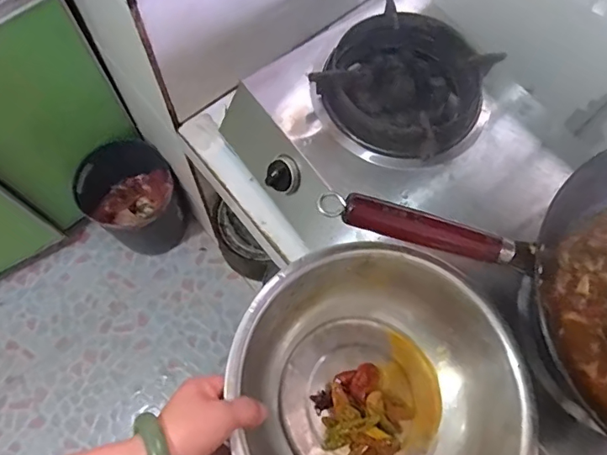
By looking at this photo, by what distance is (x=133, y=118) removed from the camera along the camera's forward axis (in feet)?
3.782

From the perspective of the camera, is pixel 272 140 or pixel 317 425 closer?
pixel 317 425

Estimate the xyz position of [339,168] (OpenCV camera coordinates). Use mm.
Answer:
(50, -83, 699)

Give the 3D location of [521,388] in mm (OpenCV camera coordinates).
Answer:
(209, 154, 476)

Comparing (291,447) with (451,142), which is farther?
(451,142)

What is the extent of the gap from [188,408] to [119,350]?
3.125ft

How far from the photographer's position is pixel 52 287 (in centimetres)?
127.6

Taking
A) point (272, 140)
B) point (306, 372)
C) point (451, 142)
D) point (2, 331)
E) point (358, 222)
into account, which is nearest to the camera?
point (358, 222)

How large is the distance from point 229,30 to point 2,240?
2.624ft

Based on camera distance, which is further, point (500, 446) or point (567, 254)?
point (567, 254)

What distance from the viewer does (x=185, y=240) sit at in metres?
1.341

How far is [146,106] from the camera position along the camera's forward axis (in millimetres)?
1140

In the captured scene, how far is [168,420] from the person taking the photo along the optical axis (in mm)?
383

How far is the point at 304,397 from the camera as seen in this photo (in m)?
0.515

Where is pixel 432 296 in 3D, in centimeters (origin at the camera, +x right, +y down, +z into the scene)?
(13.6, 7.3, 52.3)

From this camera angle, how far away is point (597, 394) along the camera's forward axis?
19.51 inches

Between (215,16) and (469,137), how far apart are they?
0.394 m

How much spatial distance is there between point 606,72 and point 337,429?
0.622 metres

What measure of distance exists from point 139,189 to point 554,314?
103.3 centimetres

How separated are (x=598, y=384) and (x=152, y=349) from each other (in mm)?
1043

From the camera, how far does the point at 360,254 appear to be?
1.670ft

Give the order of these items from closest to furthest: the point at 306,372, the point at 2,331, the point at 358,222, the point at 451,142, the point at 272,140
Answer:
the point at 358,222 < the point at 306,372 < the point at 451,142 < the point at 272,140 < the point at 2,331

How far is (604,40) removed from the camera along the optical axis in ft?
2.291
